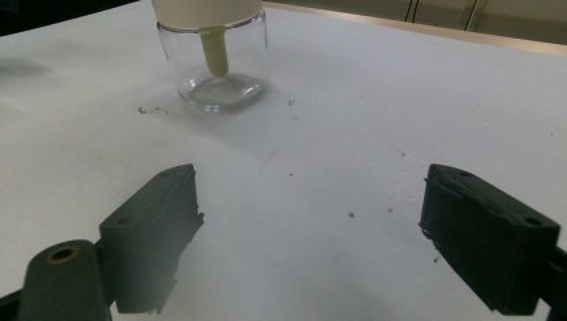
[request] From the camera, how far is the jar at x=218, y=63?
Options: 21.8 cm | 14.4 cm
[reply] 21.8 cm
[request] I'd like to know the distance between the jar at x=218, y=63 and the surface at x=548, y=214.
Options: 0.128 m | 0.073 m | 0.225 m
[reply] 0.225 m
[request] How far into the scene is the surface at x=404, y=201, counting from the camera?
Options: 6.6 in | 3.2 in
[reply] 6.6 in
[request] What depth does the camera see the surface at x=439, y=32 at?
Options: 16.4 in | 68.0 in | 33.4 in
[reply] 16.4 in
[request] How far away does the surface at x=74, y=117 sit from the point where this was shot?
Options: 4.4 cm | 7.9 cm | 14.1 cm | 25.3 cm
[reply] 25.3 cm
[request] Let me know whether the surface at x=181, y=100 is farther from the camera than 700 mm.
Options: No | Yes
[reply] No
